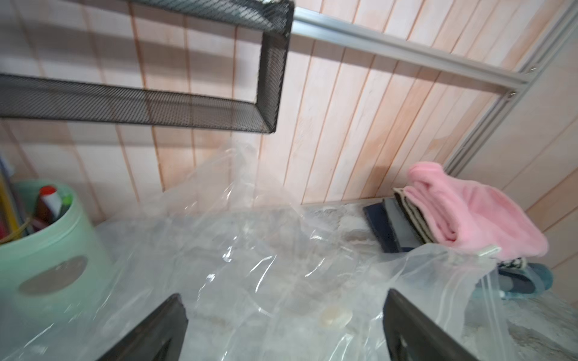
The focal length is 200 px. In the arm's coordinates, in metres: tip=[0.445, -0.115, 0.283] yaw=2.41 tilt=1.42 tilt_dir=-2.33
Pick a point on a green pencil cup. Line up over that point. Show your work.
Green pencil cup: pixel (55, 265)
Going straight down, the gripper lands: below the picture
Offset right in the picture ≈ -0.246 m
Offset up in the picture ≈ 0.093 m
Picture right, in the arm's axes = (cos(yaw), sin(yaw)) = (cos(2.41), sin(2.41)) = (-0.744, 0.668)
Picture up, in the arm's axes = (-sin(yaw), cos(yaw)) = (-0.668, -0.744)
Move = offset right × picture right + offset up × picture up = -0.246 × (-0.744, 0.668) + 0.093 × (-0.668, -0.744) = (0.121, -0.234) m
Target = tip + move = (0.445, -0.115) + (0.121, -0.234) = (0.566, -0.349) m
Length of the move = √(0.121² + (-0.234)²) = 0.263 m
Lined up before moving (within 0.02 m)? 0.263 ≥ 0.02, so no
